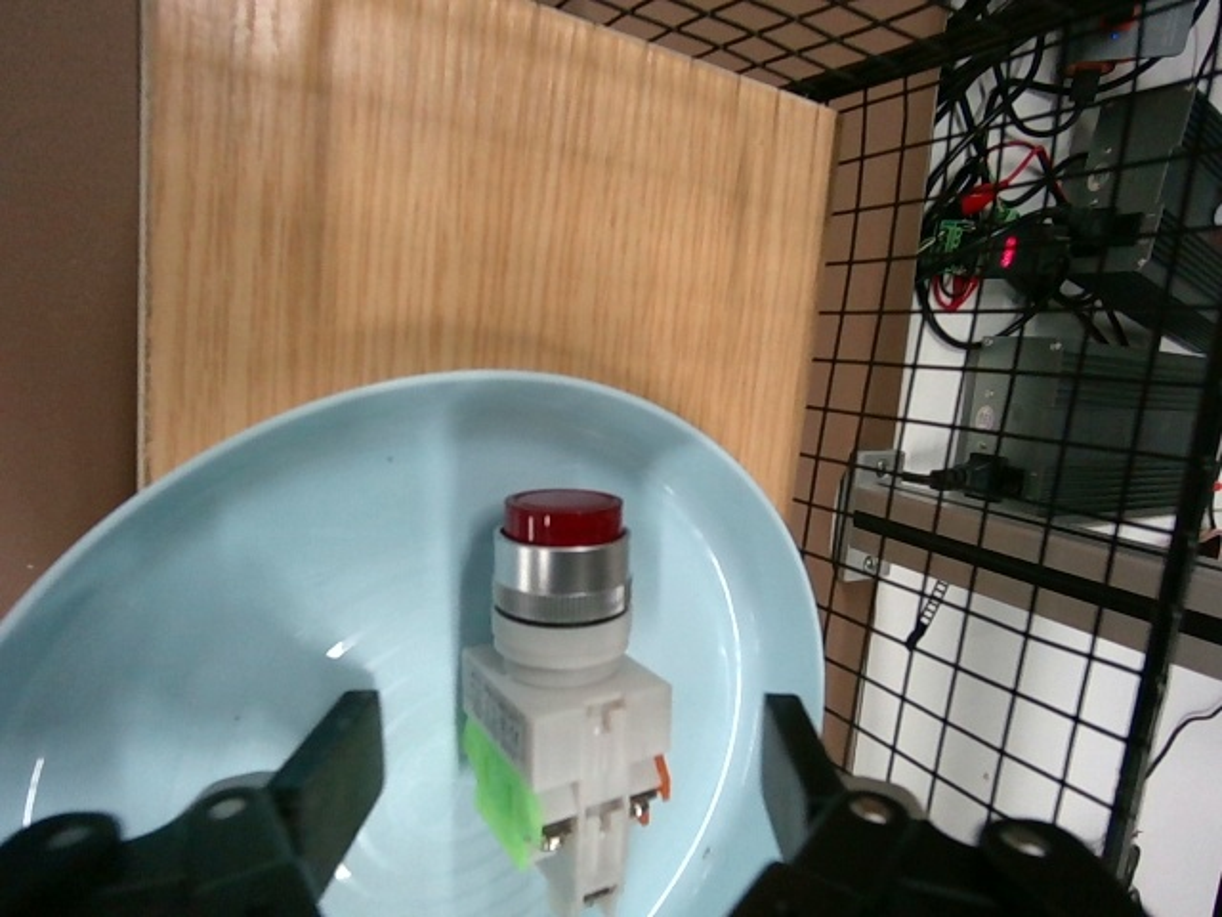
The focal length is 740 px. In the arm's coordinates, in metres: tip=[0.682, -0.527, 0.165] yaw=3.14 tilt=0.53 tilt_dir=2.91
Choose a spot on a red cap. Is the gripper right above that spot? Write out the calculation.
Red cap: at (564, 516)
Spot straight below the gripper: (570, 746)
Error right in the image: about -0.006 m
Error up in the image: about 0.057 m
Image right, in the arm's axes = (cos(yaw), sin(yaw)) = (cos(3.14), sin(3.14)) = (-1.000, 0.002)
Image up, in the arm's axes = (-sin(yaw), cos(yaw)) = (-0.002, -1.000)
Move = error right * image right + error up * image up = -0.006 * (-1.000, 0.002) + 0.057 * (-0.002, -1.000) = (0.006, -0.057) m
Goal = tip + move = (0.682, -0.527) + (0.006, -0.057) = (0.688, -0.584) m
Length of the move = sqrt(0.006^2 + (-0.057)^2) = 0.057 m
Lined up (within 0.02 m)? 0.057 >= 0.02, so no
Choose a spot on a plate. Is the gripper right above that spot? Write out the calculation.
Plate: at (231, 575)
Spot straight below the gripper: (570, 746)
Error right in the image: about -0.062 m
Error up in the image: about 0.050 m
Image right, in the arm's axes = (cos(yaw), sin(yaw)) = (cos(3.14), sin(3.14)) = (-1.000, 0.002)
Image up, in the arm's axes = (-sin(yaw), cos(yaw)) = (-0.002, -1.000)
Move = error right * image right + error up * image up = -0.062 * (-1.000, 0.002) + 0.050 * (-0.002, -1.000) = (0.062, -0.050) m
Goal = tip + move = (0.682, -0.527) + (0.062, -0.050) = (0.744, -0.577) m
Length of the move = sqrt(0.062^2 + (-0.050)^2) = 0.080 m
Lined up (within 0.02 m)? 0.080 >= 0.02, so no
